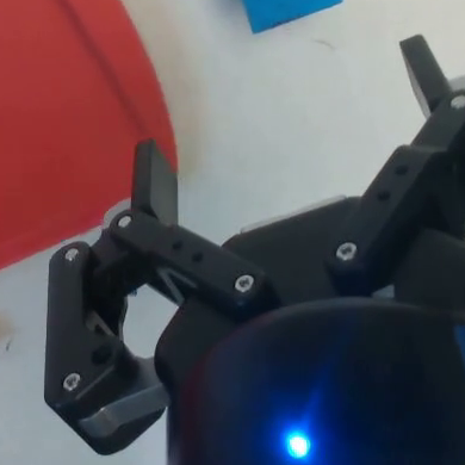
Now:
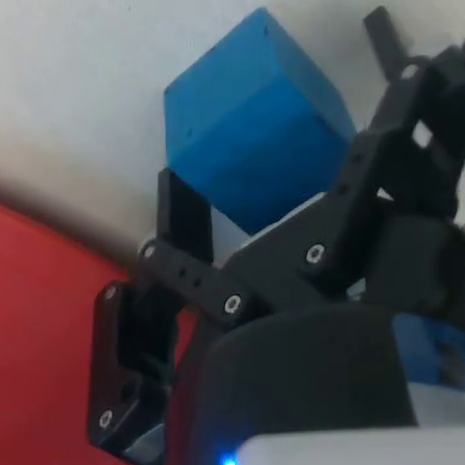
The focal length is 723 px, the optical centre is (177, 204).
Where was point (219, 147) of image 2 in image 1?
out of view
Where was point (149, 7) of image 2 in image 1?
out of view
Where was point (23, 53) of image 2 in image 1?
out of view
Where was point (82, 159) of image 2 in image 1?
out of view
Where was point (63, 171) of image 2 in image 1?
out of view
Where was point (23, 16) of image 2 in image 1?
out of view
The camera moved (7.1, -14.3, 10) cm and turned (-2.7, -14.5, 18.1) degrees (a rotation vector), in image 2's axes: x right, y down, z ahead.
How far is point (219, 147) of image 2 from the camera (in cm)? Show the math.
Match in image 1: out of view, so can't triangulate
Depth ≈ 23.4 cm
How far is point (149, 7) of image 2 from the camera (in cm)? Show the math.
Match in image 1: out of view, so can't triangulate
Depth ≈ 25.4 cm
